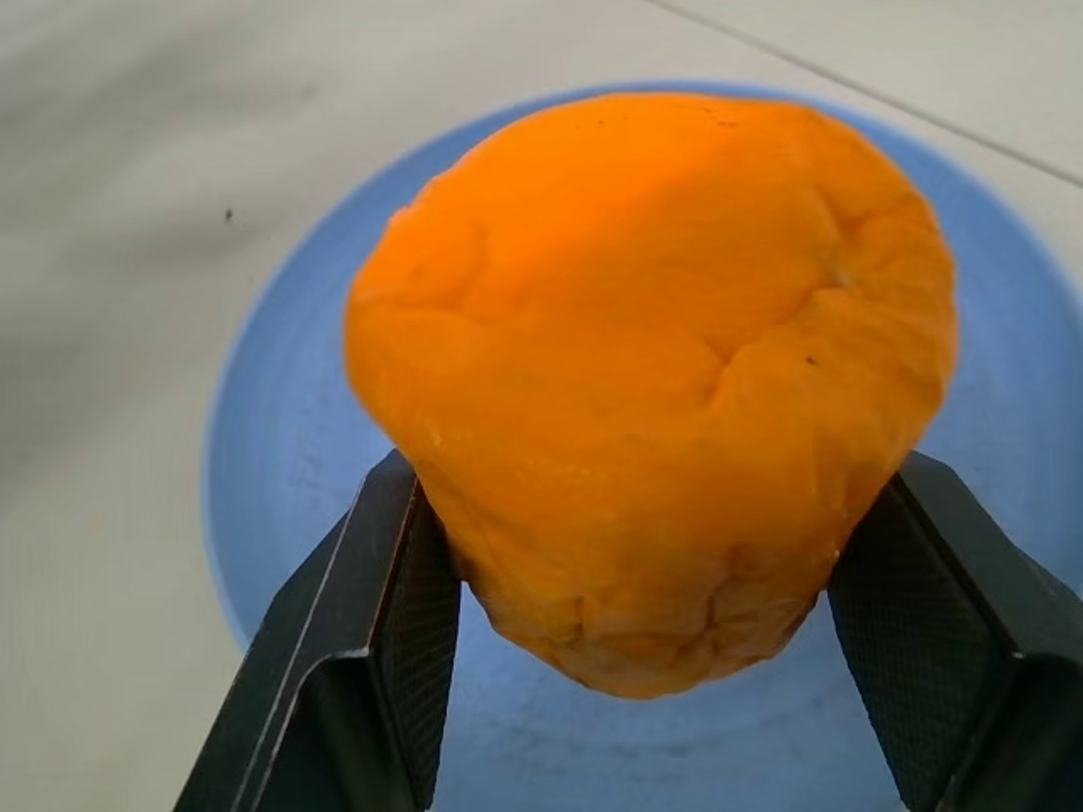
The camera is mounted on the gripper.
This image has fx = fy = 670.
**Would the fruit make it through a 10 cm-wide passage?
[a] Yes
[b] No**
a

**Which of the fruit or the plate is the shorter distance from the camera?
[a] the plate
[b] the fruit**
b

